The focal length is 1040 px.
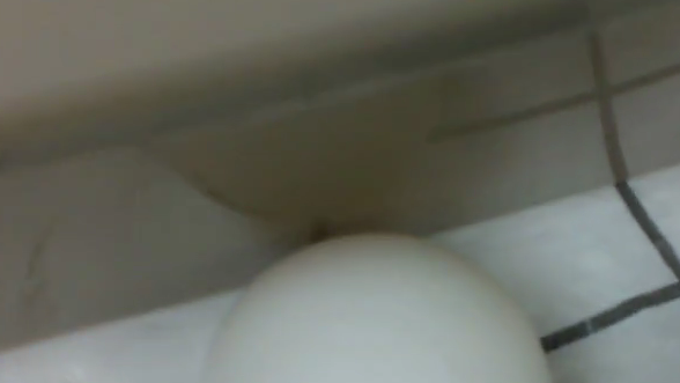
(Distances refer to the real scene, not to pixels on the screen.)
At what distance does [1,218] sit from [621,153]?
0.083 metres

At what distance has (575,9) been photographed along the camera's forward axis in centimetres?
6.8

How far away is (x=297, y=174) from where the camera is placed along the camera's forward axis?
109 millimetres

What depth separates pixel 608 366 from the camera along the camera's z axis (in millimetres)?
145

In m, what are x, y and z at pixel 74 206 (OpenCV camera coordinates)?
(-0.025, 0.002, 0.100)

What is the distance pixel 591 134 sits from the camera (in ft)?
0.428

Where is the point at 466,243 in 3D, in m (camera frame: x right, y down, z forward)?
(0.019, 0.008, 0.155)

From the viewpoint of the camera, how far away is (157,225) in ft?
0.368

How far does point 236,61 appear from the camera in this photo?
6.2 centimetres

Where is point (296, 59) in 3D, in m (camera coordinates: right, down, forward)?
(-0.003, -0.008, 0.063)

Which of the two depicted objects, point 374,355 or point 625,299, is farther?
point 625,299

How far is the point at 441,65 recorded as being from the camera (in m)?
0.069

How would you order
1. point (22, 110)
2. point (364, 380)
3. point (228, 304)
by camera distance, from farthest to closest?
point (228, 304), point (364, 380), point (22, 110)

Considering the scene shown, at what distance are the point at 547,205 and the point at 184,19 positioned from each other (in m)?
0.105

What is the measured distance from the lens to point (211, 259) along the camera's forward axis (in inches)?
5.10

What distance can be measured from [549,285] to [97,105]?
103mm

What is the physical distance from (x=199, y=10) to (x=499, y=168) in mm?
74

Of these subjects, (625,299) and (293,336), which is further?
(625,299)

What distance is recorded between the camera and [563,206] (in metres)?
0.159

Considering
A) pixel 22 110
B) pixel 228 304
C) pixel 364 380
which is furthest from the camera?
pixel 228 304

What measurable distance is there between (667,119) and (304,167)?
54 millimetres

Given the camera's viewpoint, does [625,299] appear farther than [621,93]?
Yes
